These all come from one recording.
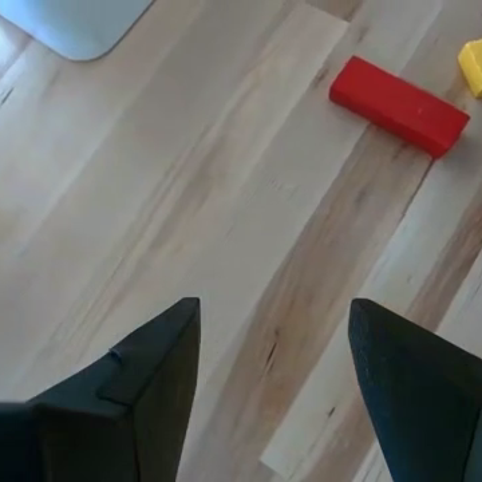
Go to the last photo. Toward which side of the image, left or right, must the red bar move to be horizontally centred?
left
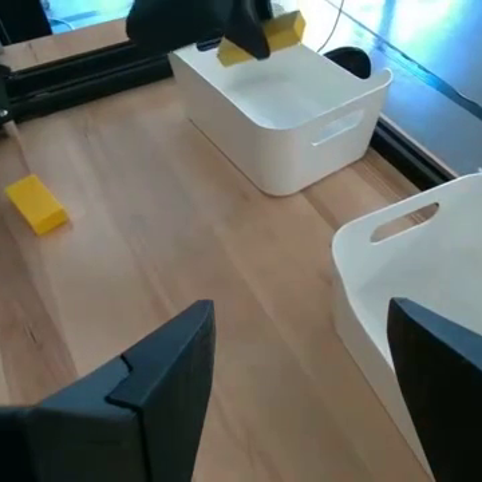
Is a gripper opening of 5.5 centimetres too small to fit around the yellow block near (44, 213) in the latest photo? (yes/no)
no
